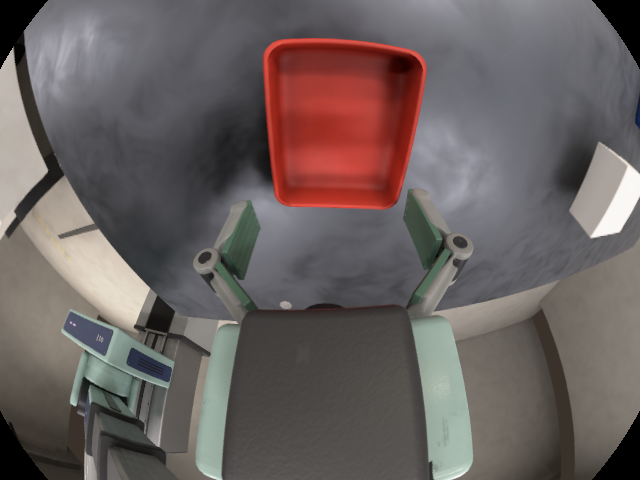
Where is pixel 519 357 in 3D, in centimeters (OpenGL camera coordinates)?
(441.0, -259.8, -287.5)

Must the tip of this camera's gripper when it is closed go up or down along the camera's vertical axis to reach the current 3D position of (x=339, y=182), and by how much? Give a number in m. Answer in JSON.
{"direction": "up", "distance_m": 0.021}

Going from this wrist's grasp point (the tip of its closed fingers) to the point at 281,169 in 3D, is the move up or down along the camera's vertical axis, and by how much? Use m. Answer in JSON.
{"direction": "up", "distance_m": 0.026}

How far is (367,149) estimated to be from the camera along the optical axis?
0.436 ft

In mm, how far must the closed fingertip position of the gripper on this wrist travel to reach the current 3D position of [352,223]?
53

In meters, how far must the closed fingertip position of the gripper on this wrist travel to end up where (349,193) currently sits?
0.023

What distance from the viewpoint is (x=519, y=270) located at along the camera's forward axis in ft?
0.795

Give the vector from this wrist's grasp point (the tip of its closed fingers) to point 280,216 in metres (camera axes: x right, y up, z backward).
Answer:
(-0.039, -0.001, -0.044)

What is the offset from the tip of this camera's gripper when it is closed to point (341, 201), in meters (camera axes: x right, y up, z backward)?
(0.008, 0.005, -0.006)

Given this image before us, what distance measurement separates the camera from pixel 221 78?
0.099 metres

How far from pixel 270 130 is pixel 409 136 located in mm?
75

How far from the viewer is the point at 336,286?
253 millimetres

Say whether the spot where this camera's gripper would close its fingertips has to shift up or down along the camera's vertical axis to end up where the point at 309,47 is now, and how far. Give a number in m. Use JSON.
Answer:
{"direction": "up", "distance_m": 0.082}

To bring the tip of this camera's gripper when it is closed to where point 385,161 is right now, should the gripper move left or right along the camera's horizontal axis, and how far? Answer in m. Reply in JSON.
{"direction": "right", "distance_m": 0.038}

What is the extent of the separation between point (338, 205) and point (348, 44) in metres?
0.095

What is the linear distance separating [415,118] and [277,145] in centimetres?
7.9

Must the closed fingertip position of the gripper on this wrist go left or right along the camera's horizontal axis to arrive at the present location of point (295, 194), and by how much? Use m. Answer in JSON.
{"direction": "left", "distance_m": 0.023}

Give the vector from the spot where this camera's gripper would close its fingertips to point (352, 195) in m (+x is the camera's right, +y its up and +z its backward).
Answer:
(0.016, 0.010, -0.011)

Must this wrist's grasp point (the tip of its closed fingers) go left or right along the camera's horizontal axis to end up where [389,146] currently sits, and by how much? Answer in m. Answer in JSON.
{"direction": "right", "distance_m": 0.039}

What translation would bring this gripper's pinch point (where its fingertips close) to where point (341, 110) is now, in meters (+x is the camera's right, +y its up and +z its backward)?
(0.007, 0.058, 0.020)
